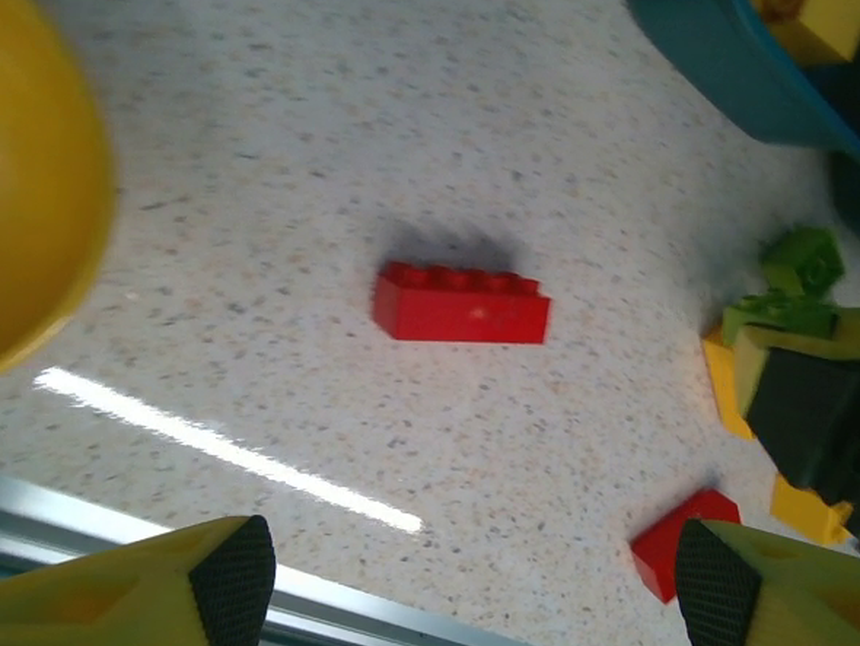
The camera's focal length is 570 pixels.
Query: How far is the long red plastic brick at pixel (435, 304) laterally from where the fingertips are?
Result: 1.5 cm left
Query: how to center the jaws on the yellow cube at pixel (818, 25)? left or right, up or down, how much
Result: 14.3 cm right and 8.3 cm up
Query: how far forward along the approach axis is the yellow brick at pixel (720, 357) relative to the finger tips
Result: approximately 19.7 cm
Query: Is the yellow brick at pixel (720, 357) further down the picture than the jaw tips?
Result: no
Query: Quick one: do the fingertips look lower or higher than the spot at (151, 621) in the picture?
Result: higher
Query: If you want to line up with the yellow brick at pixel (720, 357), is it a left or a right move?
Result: right
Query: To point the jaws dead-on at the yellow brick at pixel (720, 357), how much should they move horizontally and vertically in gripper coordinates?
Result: 13.0 cm right and 7.2 cm down
